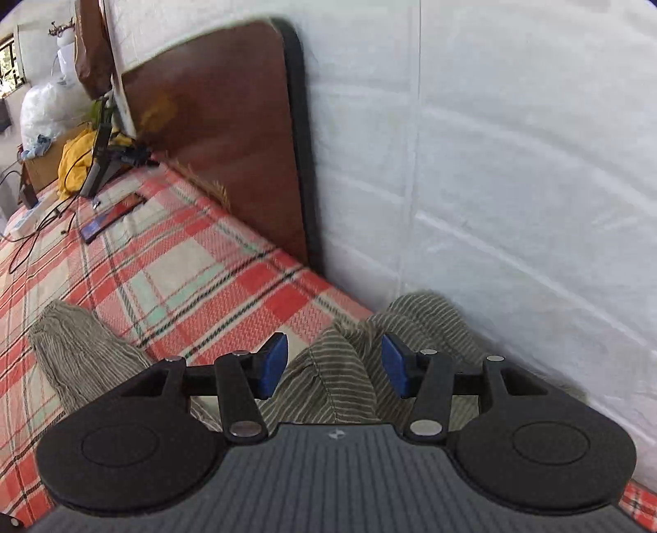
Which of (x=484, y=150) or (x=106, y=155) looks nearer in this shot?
(x=484, y=150)

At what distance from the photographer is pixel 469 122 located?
0.15 m

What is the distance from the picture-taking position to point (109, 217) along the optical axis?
451 mm

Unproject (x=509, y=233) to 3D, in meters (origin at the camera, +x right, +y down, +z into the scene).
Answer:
(0.106, -0.020, 0.165)

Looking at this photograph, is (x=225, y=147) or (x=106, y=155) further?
(x=106, y=155)

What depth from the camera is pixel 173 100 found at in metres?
0.39

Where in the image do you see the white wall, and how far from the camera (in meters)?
(513, 164), 0.141 meters

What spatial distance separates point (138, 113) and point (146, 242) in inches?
19.96

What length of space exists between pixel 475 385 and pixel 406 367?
0.98 inches

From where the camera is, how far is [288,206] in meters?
0.29

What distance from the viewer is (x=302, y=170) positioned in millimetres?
257

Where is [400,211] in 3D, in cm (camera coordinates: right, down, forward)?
(4.9, -4.1, 22.3)

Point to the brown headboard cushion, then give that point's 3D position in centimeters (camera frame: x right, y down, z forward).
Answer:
[222, 135], at (-13.3, -15.5, 32.5)

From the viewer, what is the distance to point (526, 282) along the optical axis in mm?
172

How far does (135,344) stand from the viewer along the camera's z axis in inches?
10.30

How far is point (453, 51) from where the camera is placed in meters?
0.13

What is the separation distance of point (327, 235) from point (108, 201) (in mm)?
524

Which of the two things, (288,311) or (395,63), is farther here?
(288,311)

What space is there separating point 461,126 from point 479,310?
5.26 inches
